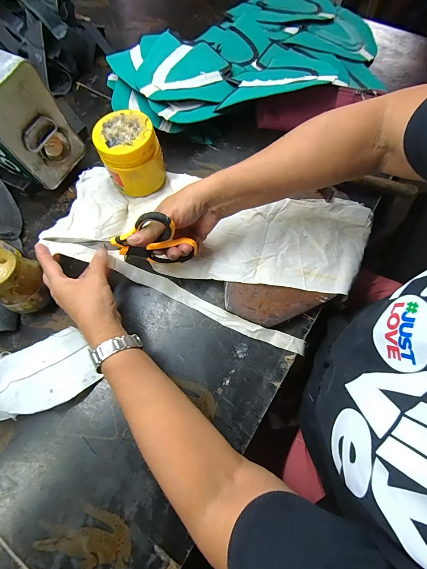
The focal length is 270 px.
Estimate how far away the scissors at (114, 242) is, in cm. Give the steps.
Edges: (52, 237), (180, 262)
Physical size parallel to the image plane ≈ 17.3 cm
Size in pixels = √((180 - 52)² + (262 - 237)²) = 130 px
Depth = focal length × physical size / size in pixels = 270 × 17.3 / 130 = 35.9 cm
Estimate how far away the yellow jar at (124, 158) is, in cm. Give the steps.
Edges: (111, 112), (151, 194)
Physical size parallel to the image plane ≈ 15.3 cm
Size in pixels = √((151 - 111)² + (194 - 112)²) = 91 px
Depth = focal length × physical size / size in pixels = 270 × 15.3 / 91 = 45.4 cm
